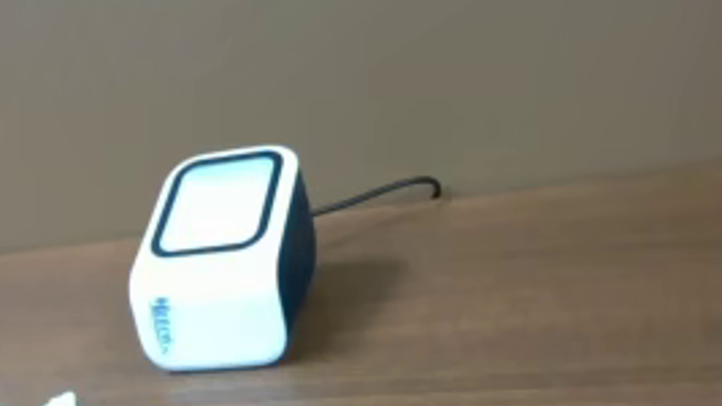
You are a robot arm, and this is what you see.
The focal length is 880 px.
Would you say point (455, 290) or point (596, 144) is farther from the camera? Point (596, 144).
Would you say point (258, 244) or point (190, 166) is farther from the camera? Point (190, 166).
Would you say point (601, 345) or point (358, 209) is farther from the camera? Point (358, 209).
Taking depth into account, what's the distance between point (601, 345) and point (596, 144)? 0.200 m.
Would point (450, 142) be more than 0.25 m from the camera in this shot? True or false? True.
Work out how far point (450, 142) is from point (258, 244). 0.191 m.
